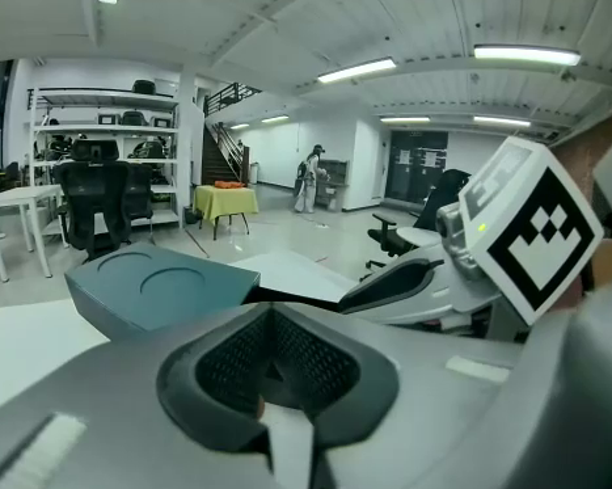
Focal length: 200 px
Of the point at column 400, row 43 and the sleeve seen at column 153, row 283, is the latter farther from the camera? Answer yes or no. No.
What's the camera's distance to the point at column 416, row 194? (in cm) 592 cm.
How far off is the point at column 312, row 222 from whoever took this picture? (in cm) 387 cm.
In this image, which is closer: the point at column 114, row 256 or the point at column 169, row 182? The point at column 114, row 256.
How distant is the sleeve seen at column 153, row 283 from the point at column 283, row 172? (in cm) 602 cm.
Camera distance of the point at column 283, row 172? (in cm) 577 cm.
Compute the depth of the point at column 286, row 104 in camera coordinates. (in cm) 462 cm.
